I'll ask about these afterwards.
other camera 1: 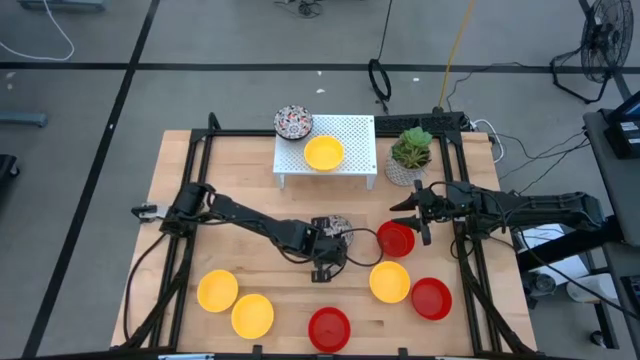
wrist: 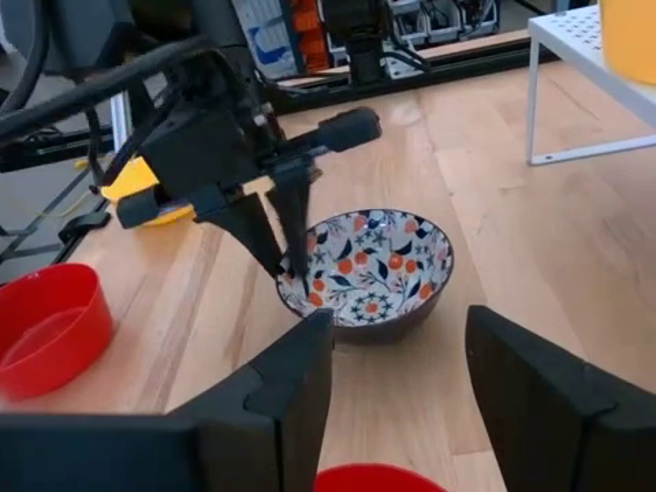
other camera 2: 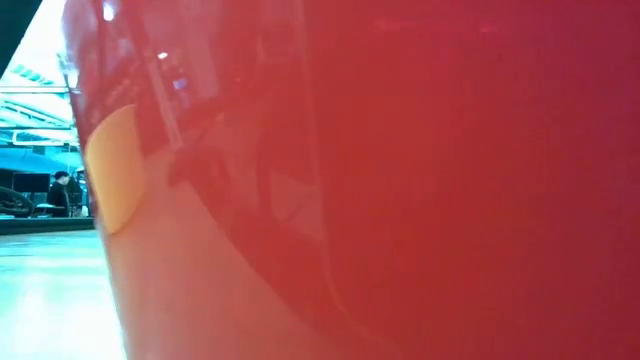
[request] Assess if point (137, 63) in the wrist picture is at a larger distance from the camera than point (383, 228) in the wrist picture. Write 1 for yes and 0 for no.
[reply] 0
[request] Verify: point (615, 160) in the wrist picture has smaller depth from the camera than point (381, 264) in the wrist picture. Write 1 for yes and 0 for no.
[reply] 0
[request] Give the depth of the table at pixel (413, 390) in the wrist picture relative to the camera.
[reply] roughly 277 mm
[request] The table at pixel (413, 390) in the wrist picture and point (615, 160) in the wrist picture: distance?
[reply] roughly 320 mm
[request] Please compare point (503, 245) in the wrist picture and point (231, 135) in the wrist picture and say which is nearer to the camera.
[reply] point (231, 135) in the wrist picture
